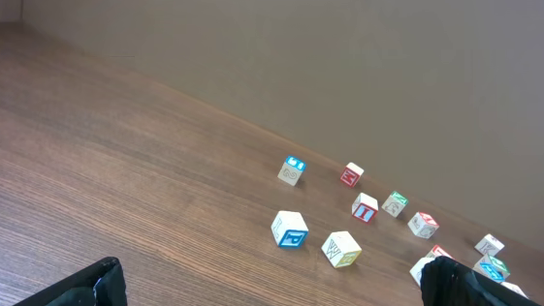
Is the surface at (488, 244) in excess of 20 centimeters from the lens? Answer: Yes
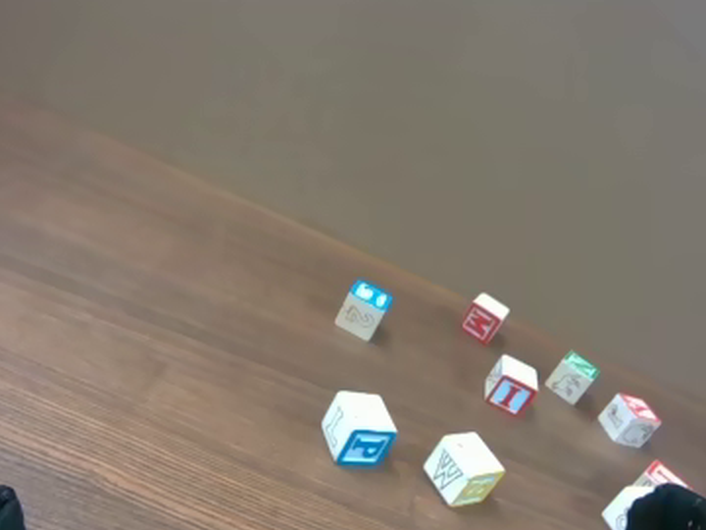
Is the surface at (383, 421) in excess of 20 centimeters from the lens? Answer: Yes
